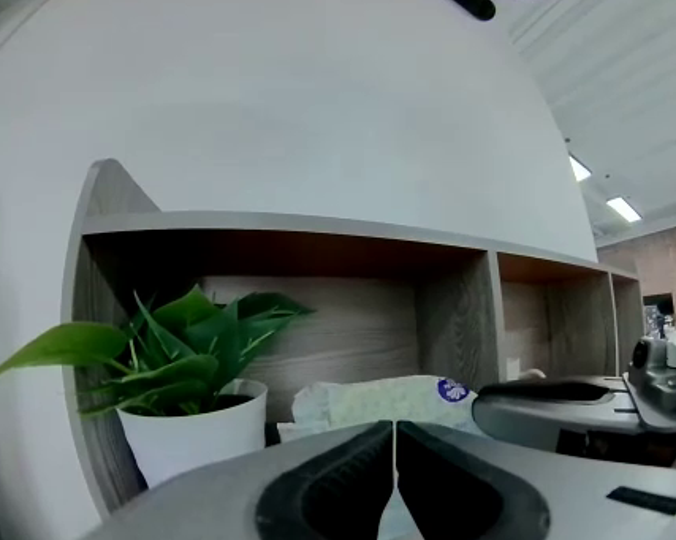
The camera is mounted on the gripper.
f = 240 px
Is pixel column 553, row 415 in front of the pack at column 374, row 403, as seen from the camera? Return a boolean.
true

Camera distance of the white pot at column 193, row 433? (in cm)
approximately 11 centimeters

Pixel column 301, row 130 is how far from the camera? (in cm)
approximately 34 centimeters

